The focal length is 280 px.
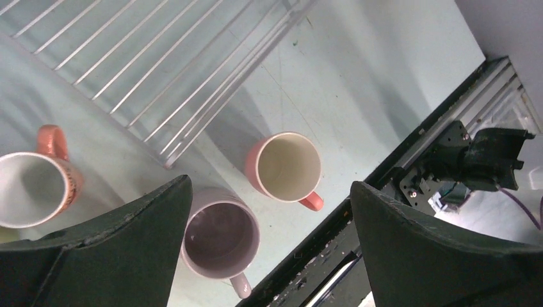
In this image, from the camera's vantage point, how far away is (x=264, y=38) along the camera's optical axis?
0.420 metres

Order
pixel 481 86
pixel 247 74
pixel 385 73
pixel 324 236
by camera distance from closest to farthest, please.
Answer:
1. pixel 247 74
2. pixel 324 236
3. pixel 385 73
4. pixel 481 86

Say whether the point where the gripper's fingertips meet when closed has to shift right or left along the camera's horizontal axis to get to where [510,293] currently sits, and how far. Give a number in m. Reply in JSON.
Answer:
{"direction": "right", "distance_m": 0.048}

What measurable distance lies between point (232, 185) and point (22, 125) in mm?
261

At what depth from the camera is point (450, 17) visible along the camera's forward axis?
1.795 feet

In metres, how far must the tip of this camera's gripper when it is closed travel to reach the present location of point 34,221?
0.241

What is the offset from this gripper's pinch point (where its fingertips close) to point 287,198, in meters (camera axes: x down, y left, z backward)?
(0.034, -0.018, -0.175)

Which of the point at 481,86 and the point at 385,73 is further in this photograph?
the point at 481,86

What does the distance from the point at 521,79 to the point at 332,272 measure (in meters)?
0.595

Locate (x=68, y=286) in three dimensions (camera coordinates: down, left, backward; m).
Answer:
(0.030, 0.046, -0.062)

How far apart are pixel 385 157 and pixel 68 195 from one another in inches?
17.98

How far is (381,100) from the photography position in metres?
0.488

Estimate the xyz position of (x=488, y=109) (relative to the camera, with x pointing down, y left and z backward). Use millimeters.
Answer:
(-94, -449, -569)

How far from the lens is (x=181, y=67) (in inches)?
15.01

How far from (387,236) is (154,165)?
332mm

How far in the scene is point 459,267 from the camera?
6.2 cm

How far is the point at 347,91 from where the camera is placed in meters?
0.465

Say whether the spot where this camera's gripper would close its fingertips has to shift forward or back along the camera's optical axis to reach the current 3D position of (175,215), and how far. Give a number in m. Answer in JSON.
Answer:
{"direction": "back", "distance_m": 0.023}

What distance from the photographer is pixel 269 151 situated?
1.316 ft

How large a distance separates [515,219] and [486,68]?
0.332 m

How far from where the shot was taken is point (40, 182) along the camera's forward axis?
0.316 meters

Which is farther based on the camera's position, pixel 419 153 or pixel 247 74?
pixel 419 153

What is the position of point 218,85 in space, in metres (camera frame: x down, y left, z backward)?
(-0.100, 0.079, -0.396)

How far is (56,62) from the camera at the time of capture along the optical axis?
0.334 m

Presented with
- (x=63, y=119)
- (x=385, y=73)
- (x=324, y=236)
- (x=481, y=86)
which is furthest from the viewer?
(x=481, y=86)

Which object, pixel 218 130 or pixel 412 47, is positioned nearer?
pixel 218 130

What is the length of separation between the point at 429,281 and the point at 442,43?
60.4 centimetres
